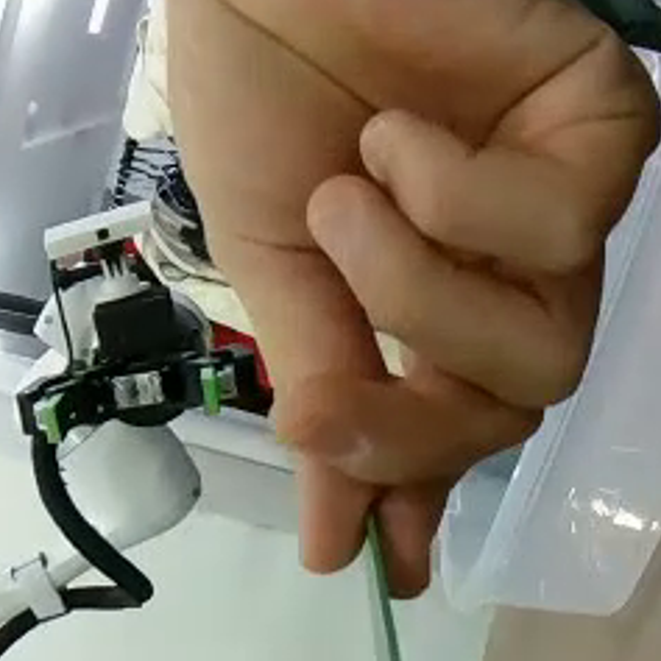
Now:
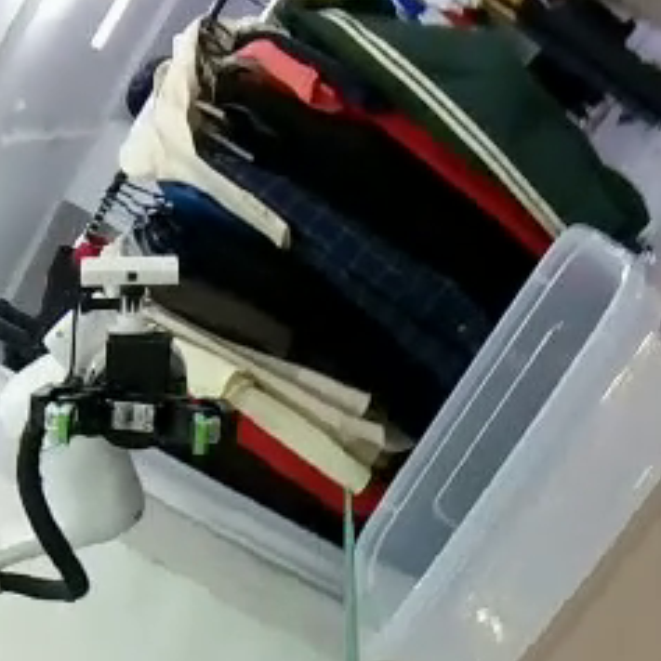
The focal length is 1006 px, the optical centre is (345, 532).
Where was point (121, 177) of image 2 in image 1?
[130, 143]
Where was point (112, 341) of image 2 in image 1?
[100, 312]
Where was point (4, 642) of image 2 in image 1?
[129, 645]
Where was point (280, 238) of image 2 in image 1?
hidden
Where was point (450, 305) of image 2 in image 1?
hidden
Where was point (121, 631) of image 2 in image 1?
[244, 607]
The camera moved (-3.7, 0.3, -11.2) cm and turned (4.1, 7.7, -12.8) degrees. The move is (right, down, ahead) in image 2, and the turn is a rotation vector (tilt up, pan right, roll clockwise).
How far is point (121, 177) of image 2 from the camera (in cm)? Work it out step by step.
Same point in image 1: (130, 143)
Lens distortion: too large to triangulate
Depth by eye ≈ 189.3 cm
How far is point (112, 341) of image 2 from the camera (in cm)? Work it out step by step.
Same point in image 1: (100, 312)
Lens distortion: too large to triangulate
Depth by eye ≈ 73.5 cm
